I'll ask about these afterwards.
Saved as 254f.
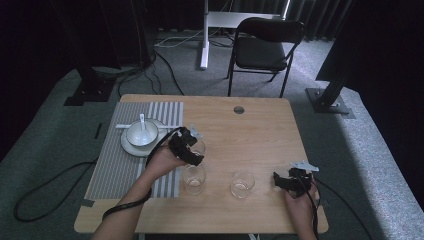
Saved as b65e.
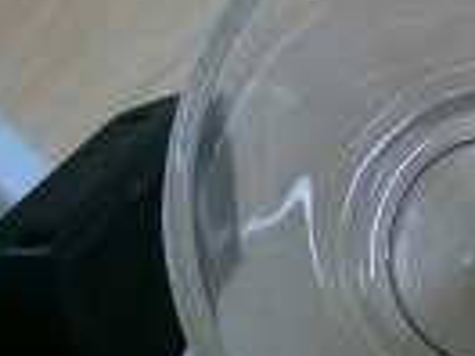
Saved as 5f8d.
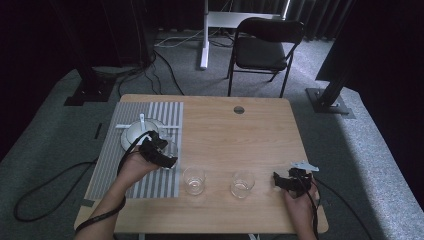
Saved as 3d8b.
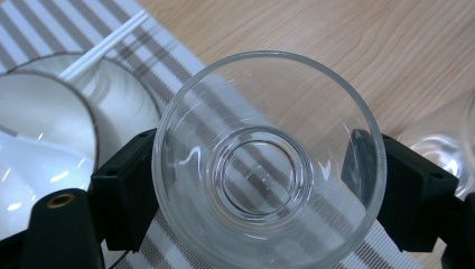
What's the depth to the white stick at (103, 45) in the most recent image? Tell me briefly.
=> The white stick at (103, 45) in the most recent image sits about 20.4 centimetres away.
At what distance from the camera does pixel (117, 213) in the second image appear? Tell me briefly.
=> I'd estimate 8.1 centimetres.
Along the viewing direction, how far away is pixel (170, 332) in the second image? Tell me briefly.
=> 9.4 centimetres, roughly.
